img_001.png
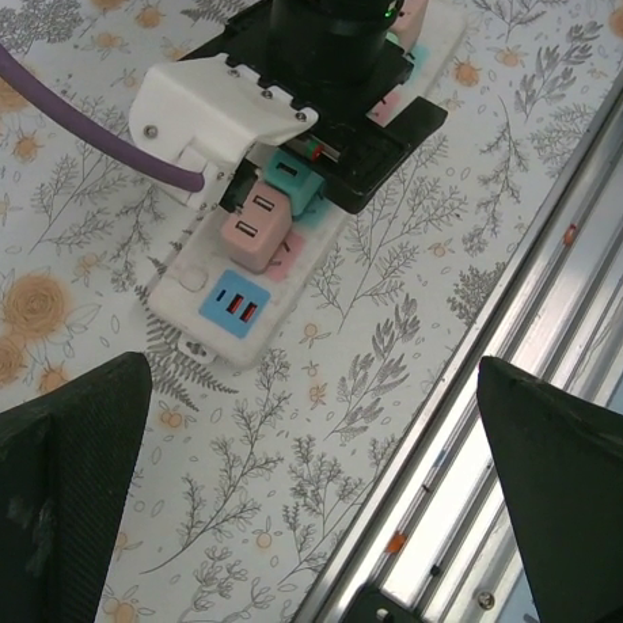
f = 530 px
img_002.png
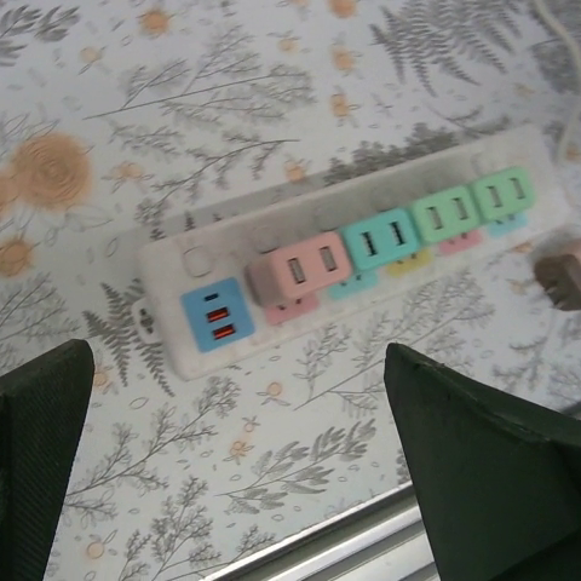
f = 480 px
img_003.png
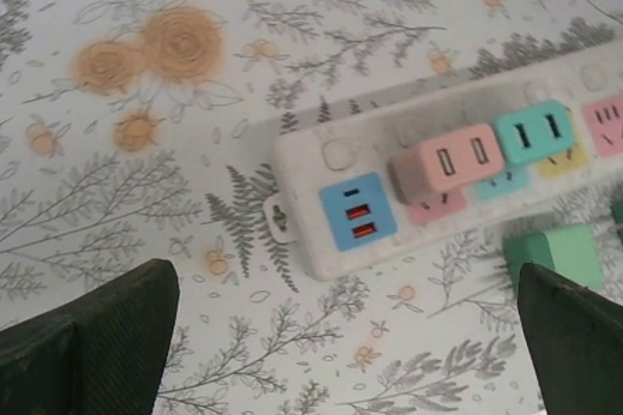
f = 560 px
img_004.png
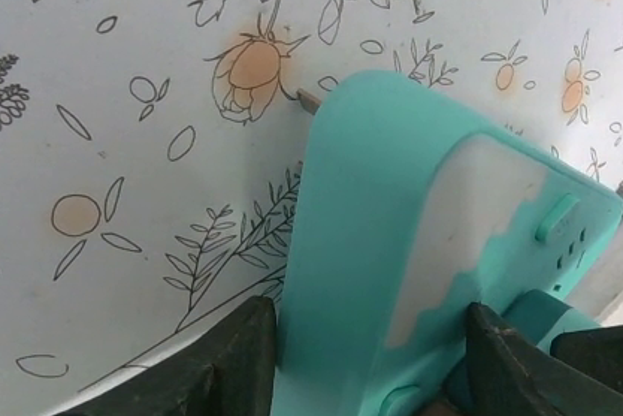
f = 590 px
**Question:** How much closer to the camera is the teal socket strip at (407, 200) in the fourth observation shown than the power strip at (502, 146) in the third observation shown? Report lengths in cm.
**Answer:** 15.3 centimeters

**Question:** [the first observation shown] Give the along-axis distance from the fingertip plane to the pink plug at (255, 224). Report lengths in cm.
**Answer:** ~14.2 centimeters

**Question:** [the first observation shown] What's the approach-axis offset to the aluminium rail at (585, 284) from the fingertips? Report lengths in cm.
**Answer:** ~17.0 centimeters

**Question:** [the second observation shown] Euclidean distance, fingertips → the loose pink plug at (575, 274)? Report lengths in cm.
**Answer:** ~30.8 centimeters

